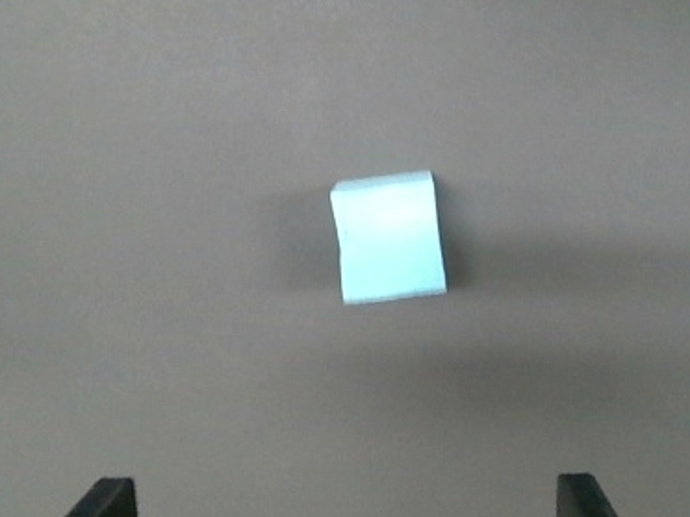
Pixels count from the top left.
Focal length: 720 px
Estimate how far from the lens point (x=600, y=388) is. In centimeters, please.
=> Approx. 46.5 cm
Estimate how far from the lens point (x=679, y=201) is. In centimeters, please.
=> Approx. 43.6 cm
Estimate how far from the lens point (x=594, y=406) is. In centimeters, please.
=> Approx. 46.8 cm
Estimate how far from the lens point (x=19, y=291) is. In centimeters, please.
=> Approx. 47.8 cm
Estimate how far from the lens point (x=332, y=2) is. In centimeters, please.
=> Approx. 42.7 cm
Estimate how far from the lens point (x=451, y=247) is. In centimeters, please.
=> Approx. 45.3 cm
